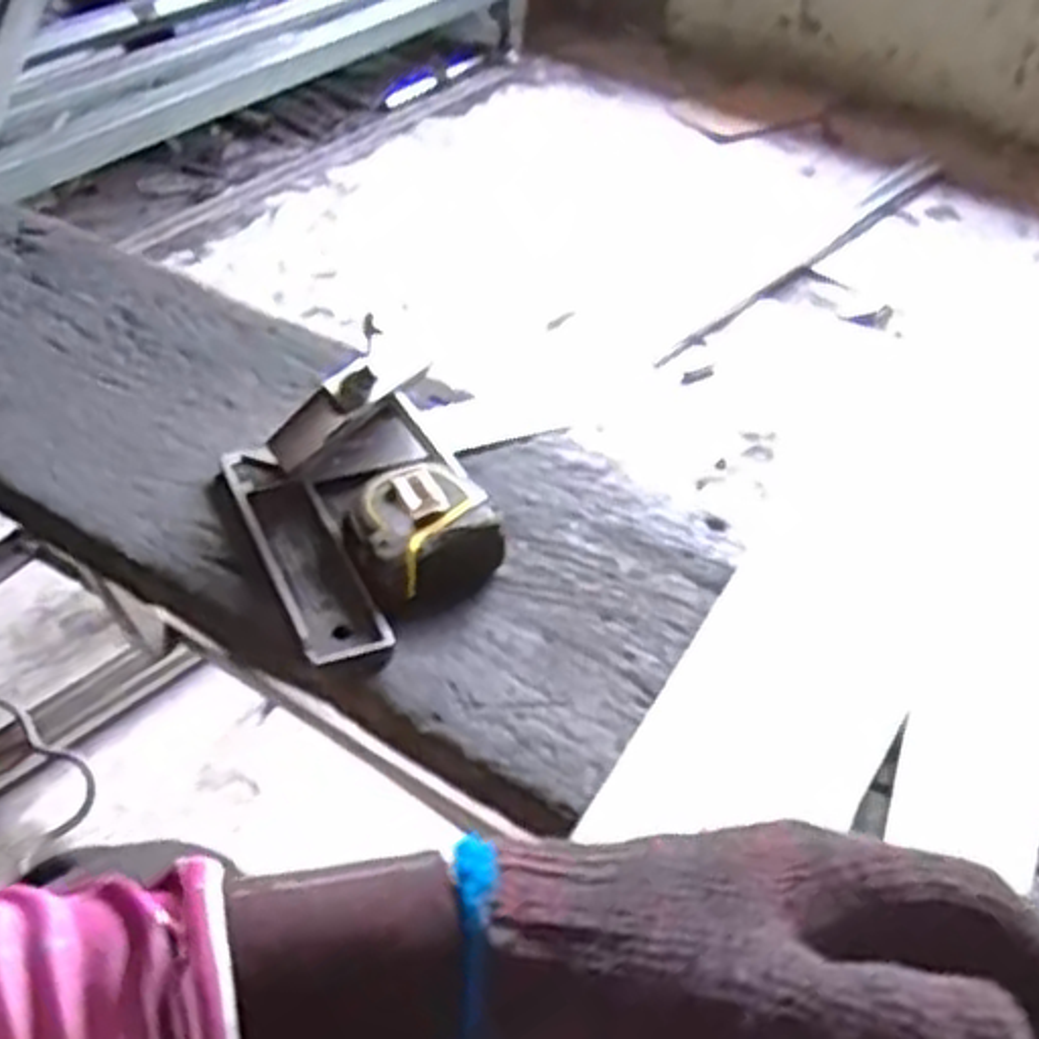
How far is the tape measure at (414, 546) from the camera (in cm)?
69.0
